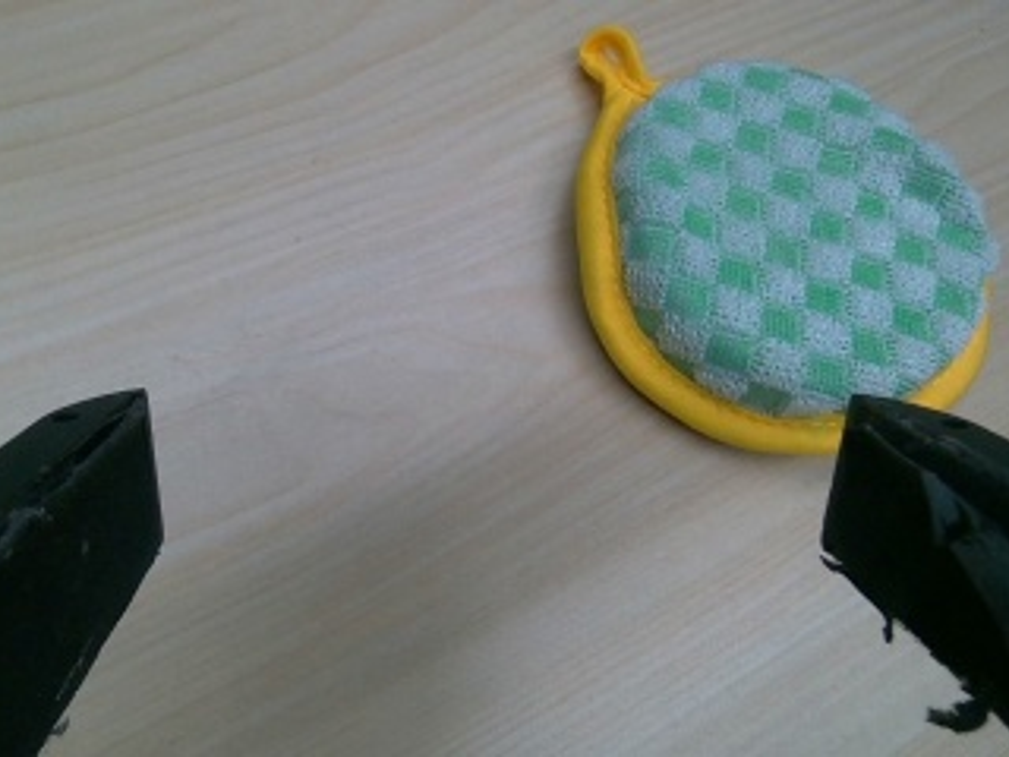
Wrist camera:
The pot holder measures 4 in across.
